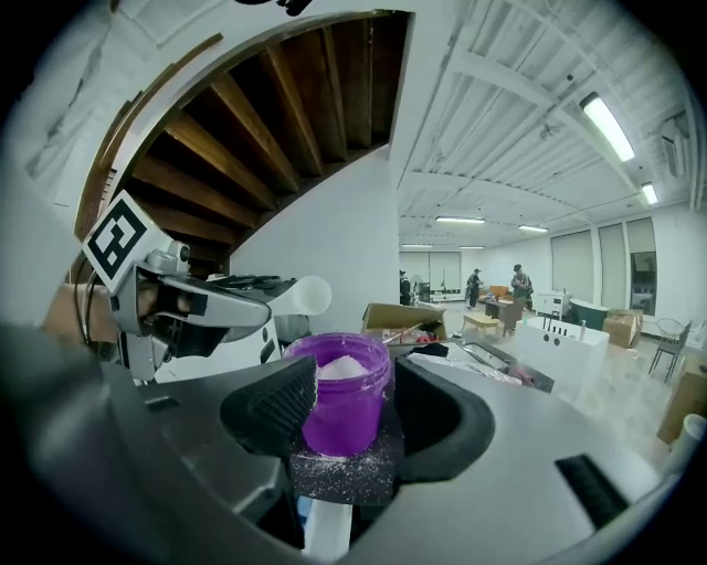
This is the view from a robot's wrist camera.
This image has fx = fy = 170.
Estimate how far the tub near x=346, y=393 lies from the spot at pixel x=431, y=240 in the physical scene.
1: 14.9 ft
2: 28.6 ft
3: 54.8 ft
Answer:
1: 14.9 ft
From where this photo was taken, how far away is the tub near x=346, y=393?
1: 1.2 ft
2: 0.6 ft
Answer:
2: 0.6 ft
The spot at pixel x=424, y=332 — depth?
1: 0.4 ft
2: 0.8 ft
3: 1.7 ft
4: 3.5 ft
Answer:
4: 3.5 ft
How much distance separates the camera from the spot at pixel x=431, y=240?
1: 26.9 ft
2: 13.4 ft
Answer:
2: 13.4 ft
Which is further into the scene, the spot at pixel x=250, y=257 or the spot at pixel x=244, y=164?
1: the spot at pixel x=244, y=164
2: the spot at pixel x=250, y=257
Answer:
2: the spot at pixel x=250, y=257
